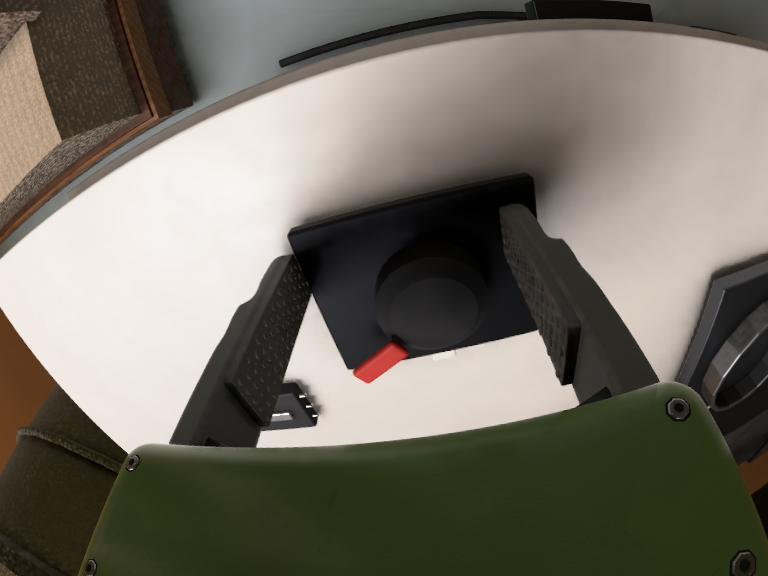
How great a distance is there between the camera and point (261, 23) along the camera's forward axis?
68.6cm

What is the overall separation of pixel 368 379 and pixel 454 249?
6.5cm

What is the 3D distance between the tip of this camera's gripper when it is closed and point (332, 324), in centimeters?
4.7

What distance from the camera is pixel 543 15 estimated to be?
8.91 inches

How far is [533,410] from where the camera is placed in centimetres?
22.2

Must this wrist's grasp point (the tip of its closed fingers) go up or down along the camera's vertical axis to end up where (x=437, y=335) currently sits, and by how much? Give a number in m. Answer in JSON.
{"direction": "down", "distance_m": 0.035}

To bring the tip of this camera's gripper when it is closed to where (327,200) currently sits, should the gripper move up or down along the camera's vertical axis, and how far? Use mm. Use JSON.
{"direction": "up", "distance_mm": 19}

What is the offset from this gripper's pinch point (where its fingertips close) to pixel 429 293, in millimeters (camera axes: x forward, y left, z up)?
(-15, -11, -18)

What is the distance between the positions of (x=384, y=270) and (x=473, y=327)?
43 millimetres

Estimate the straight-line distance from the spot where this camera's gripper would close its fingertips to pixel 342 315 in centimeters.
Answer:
4.0

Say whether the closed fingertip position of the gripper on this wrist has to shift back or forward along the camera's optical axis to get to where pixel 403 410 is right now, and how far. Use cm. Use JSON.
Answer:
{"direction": "forward", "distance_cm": 7.2}

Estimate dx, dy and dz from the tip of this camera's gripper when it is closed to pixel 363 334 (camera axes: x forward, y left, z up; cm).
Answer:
(1.9, 1.6, -3.8)

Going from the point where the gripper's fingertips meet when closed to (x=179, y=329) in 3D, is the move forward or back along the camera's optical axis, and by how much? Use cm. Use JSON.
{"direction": "forward", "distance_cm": 3.5}

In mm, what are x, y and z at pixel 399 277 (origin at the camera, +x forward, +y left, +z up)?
(129, -6, 4)

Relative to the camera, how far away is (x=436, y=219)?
0.133m

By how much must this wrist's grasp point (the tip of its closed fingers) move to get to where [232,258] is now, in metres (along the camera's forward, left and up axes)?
(0.010, 0.077, -0.002)

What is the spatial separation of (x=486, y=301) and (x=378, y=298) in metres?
0.043

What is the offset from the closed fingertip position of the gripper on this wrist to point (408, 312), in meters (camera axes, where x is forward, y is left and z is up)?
(-0.010, -0.003, -0.025)

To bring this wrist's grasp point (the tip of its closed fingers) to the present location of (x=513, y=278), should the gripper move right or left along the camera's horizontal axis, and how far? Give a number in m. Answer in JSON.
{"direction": "right", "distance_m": 0.050}

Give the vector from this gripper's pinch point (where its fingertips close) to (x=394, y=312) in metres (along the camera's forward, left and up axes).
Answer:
(-0.010, 0.002, -0.025)
